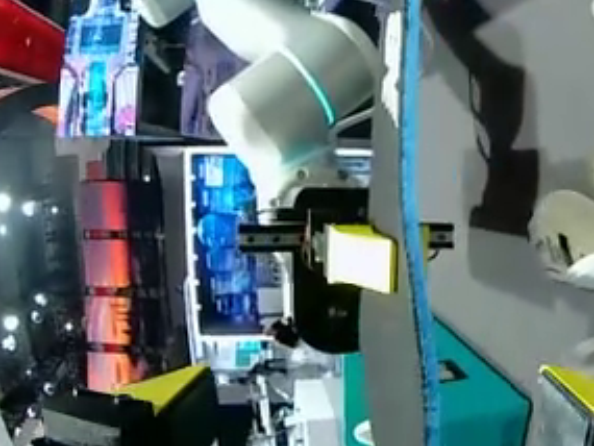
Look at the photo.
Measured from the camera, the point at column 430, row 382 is 140 mm away.
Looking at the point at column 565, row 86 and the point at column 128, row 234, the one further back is the point at column 128, row 234.
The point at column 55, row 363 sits 5340 mm from the camera.
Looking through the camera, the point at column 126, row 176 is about 5276 mm away.
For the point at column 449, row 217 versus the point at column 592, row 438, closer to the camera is the point at column 592, row 438.
